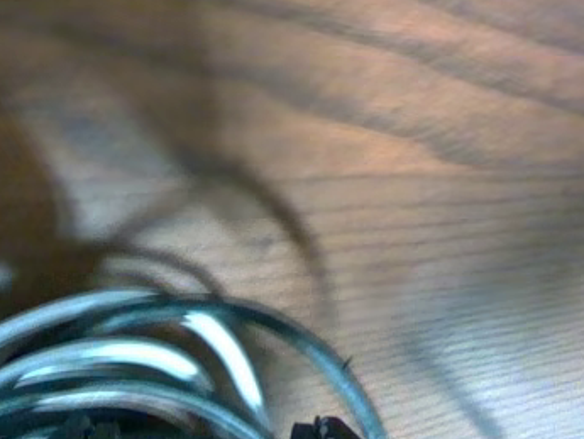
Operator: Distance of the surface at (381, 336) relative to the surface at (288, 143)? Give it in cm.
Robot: around 7.2 cm
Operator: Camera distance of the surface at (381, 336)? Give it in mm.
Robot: around 168 mm
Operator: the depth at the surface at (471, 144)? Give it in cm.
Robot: around 15.9 cm
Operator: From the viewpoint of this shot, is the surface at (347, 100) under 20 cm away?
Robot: yes
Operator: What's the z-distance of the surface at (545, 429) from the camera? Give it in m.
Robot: around 0.246 m
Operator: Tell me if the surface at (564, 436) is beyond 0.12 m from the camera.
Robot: yes
